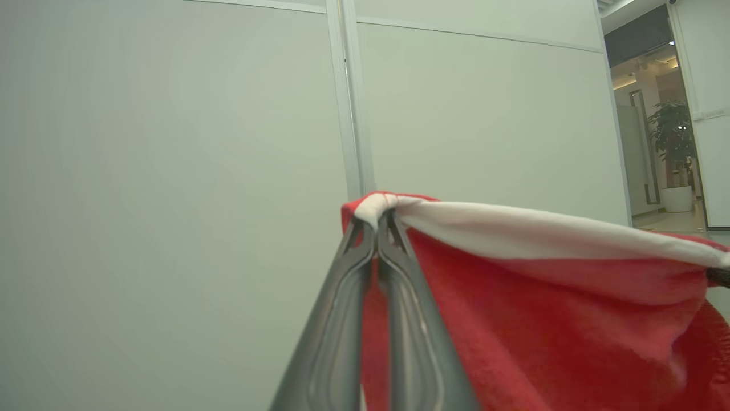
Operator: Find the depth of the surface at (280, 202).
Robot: About 23.4 inches.
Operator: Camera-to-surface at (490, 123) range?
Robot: About 31.9 inches.
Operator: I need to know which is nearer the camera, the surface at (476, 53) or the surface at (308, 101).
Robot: The surface at (308, 101).
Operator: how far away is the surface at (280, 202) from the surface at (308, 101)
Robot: About 9.3 inches.
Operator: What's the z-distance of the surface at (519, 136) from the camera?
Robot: About 33.2 inches.
